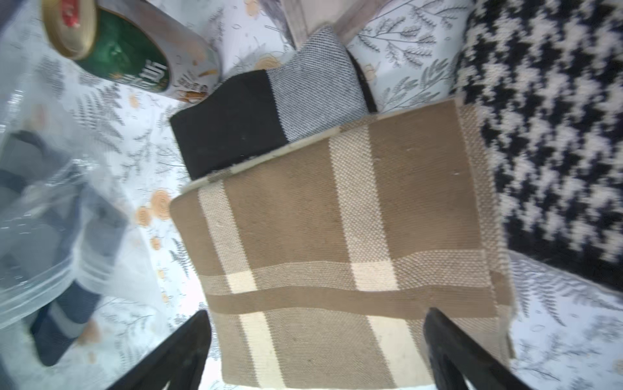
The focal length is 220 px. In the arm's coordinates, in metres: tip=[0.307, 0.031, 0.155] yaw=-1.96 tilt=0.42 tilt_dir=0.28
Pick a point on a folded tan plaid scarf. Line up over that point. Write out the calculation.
Folded tan plaid scarf: pixel (337, 235)
Going straight down, the gripper lands at: (342, 251)
Error right in the picture ≈ -0.005 m
Error up in the picture ≈ 0.011 m
Picture right, in the arm's axes = (cos(yaw), sin(yaw)) = (cos(-1.96), sin(-1.96)) = (-0.379, -0.925)
Picture up, in the arm's axes = (-sin(yaw), cos(yaw)) = (0.925, -0.379)
Move = error right · picture right + error up · picture up = -0.005 · (-0.379, -0.925) + 0.011 · (0.925, -0.379) = (0.012, 0.000) m
Goal = tip + move = (0.307, 0.031) + (0.012, 0.000) = (0.319, 0.031) m
Distance to move = √(0.012² + 0.000²) = 0.012 m
Lined up already (within 0.02 m)? 0.012 < 0.02, so yes
